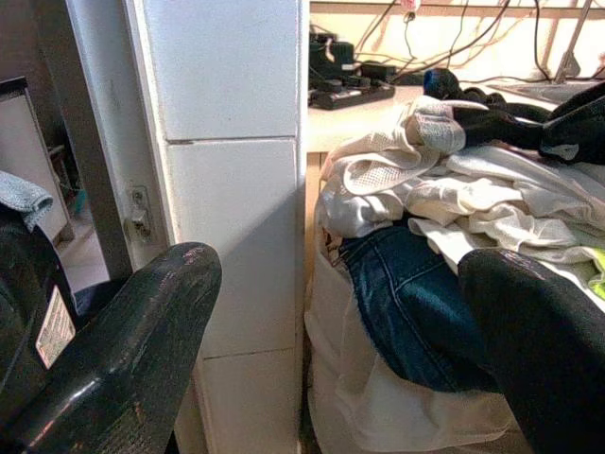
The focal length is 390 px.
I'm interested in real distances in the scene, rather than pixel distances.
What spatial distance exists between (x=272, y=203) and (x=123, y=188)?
0.450 feet

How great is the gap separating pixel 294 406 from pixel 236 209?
13.30 inches

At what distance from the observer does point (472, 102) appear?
0.365 meters

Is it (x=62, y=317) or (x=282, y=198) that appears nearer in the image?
(x=62, y=317)

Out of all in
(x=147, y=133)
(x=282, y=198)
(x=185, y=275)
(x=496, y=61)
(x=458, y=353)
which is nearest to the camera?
(x=185, y=275)

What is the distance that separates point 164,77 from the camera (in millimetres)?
307

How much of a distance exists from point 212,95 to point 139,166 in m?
0.087

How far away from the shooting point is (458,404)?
275 millimetres

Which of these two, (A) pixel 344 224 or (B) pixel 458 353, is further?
(A) pixel 344 224

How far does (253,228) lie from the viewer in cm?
39.9

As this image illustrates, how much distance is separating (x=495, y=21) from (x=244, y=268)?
0.939m

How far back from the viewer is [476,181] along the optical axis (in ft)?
1.014

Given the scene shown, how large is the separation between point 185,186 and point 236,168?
50 mm

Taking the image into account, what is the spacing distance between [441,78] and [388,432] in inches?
13.24

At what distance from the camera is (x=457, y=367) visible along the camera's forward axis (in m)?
0.265

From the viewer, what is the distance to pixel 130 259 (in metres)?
0.366

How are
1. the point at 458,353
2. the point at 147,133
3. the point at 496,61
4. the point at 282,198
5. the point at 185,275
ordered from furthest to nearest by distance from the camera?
the point at 496,61 → the point at 282,198 → the point at 147,133 → the point at 458,353 → the point at 185,275

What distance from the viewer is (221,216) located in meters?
0.383

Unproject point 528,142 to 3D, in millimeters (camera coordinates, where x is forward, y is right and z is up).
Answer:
(327, 188, 71)

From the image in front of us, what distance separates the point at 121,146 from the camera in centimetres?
31.1

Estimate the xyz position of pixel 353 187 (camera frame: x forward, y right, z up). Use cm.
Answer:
(32.2, 3.8, 3.2)

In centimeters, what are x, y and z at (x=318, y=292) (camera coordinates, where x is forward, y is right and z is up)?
(41.8, 1.2, -7.2)

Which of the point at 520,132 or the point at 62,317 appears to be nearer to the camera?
the point at 62,317
